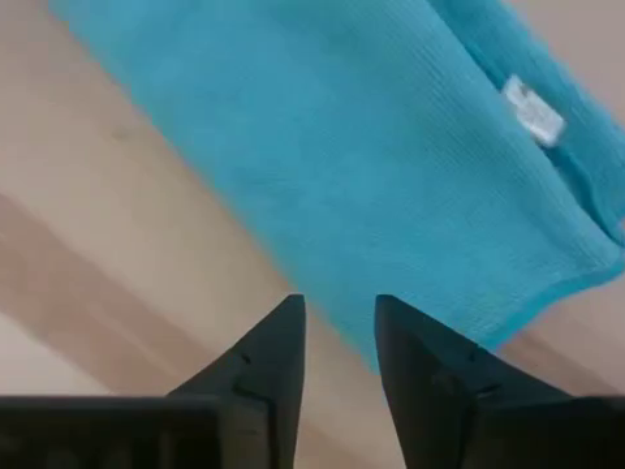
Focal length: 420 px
Is pixel x=448, y=292 farther from the camera than pixel x=31, y=424? Answer yes or no. yes
What is the depth value of pixel x=379, y=171? Roughly is fine. Reply in plain English. Its depth is about 15 centimeters.
What's the distance from my viewpoint to pixel x=201, y=201? Roughly is fine. Reply in plain English. Maybe 15 centimeters.
Work out how far pixel x=620, y=349 is from the camera's viewpoint. Roughly is fine. Reply in plain English. Its depth is about 15 centimeters.
What's the camera depth reading for pixel x=139, y=71? Roughly is fine. Reply in plain English. Close to 15 centimeters.
depth from camera for pixel x=590, y=327
Roughly is fine. Reply in plain English. I'd say 15 centimeters.
